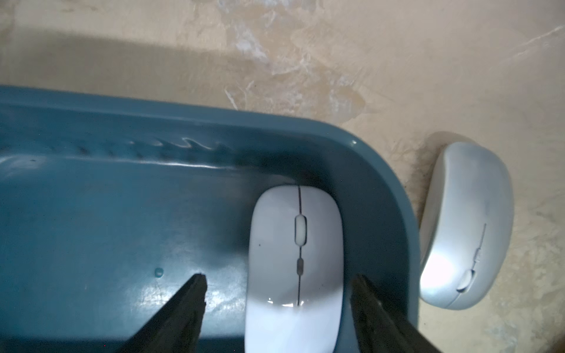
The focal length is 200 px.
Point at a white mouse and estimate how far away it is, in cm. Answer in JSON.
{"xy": [295, 280], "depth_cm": 11.0}
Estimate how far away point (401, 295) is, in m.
0.081
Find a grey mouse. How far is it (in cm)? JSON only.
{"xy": [465, 227], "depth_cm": 13.0}
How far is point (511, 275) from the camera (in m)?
0.161
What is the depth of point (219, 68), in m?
0.134
